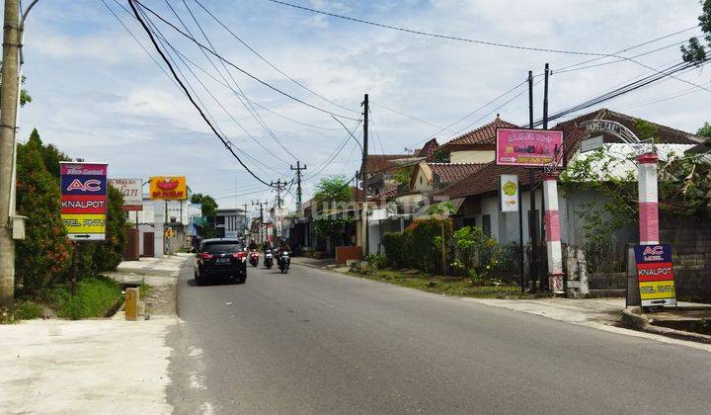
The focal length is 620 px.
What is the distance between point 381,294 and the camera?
18312mm

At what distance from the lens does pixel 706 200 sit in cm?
1590

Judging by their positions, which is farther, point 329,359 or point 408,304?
point 408,304

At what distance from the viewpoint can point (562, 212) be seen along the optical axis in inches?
844

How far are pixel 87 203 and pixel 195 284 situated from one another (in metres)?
9.98

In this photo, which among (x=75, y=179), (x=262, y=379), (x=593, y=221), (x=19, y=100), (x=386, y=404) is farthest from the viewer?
(x=593, y=221)

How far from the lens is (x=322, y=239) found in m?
56.9

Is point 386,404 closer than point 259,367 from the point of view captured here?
Yes

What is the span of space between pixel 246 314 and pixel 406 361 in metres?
6.26

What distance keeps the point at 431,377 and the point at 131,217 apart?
188 ft

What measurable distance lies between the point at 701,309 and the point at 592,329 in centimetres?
369

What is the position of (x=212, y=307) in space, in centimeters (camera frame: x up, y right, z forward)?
(-246, -351, 1524)

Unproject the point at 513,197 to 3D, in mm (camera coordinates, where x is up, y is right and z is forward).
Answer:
(314, 4800, 18781)

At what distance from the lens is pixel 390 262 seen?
32969mm

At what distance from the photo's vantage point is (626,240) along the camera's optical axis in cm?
2009

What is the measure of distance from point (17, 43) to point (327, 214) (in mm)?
36603

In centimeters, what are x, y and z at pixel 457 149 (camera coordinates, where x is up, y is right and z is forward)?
(446, 790, 4791)

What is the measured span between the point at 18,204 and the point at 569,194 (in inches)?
652

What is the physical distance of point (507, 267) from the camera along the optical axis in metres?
20.8

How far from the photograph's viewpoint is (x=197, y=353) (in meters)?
9.02

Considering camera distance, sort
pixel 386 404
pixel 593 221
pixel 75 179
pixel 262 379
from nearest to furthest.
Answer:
1. pixel 386 404
2. pixel 262 379
3. pixel 75 179
4. pixel 593 221

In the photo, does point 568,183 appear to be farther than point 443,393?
Yes

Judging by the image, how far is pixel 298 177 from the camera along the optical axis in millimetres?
62500
